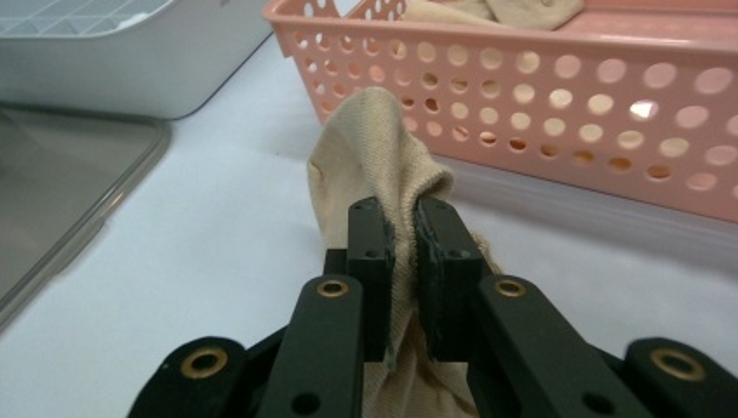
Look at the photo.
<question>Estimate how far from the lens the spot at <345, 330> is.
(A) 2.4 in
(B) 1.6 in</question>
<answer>A</answer>
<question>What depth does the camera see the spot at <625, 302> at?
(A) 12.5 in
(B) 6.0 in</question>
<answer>B</answer>
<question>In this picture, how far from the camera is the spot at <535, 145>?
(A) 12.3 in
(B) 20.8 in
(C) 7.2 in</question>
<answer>C</answer>
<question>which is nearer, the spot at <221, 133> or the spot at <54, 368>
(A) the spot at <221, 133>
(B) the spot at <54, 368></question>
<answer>B</answer>
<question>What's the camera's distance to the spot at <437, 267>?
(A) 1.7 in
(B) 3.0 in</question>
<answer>B</answer>
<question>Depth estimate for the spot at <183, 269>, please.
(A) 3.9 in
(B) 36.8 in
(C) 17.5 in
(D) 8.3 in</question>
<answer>D</answer>
